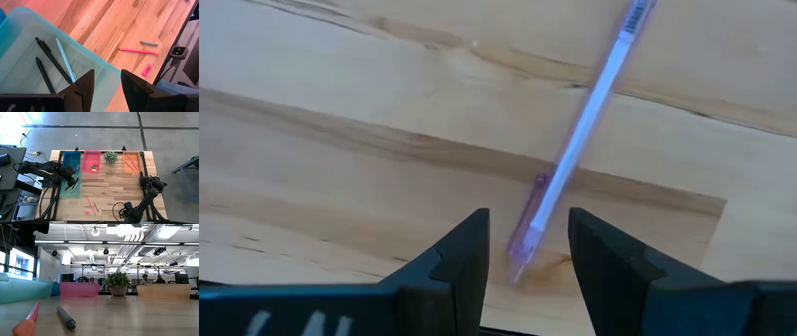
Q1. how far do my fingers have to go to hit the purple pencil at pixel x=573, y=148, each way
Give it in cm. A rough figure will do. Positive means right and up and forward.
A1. (+2, +2, +4)

